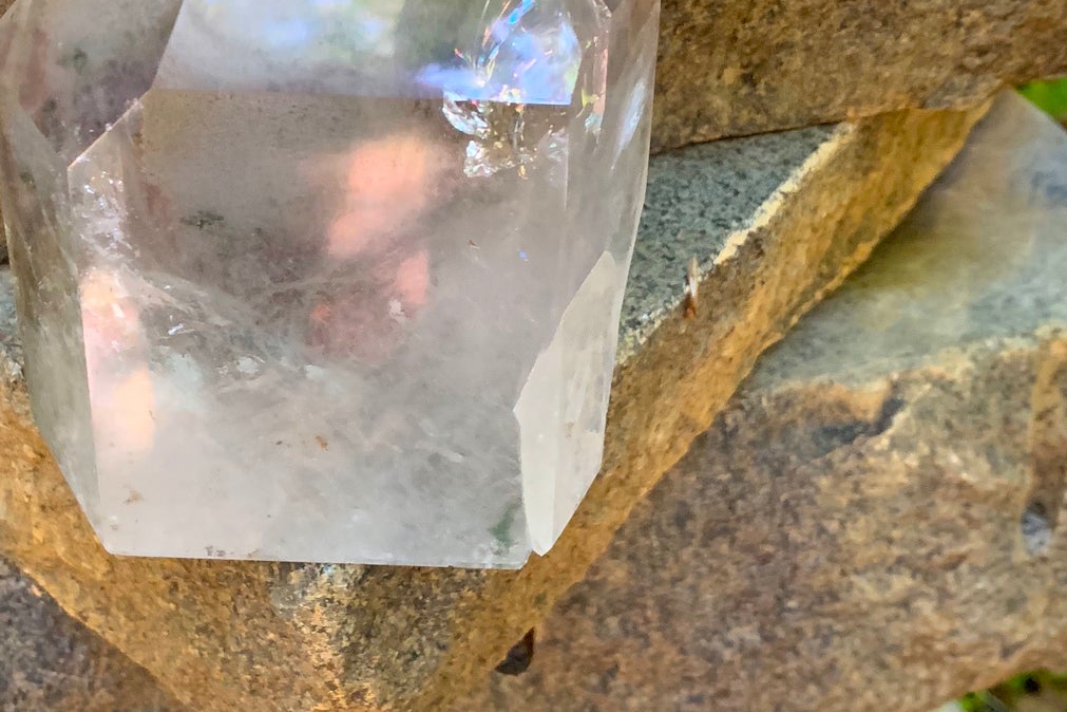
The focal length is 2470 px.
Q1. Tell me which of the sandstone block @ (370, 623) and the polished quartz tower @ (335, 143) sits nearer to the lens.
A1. The polished quartz tower

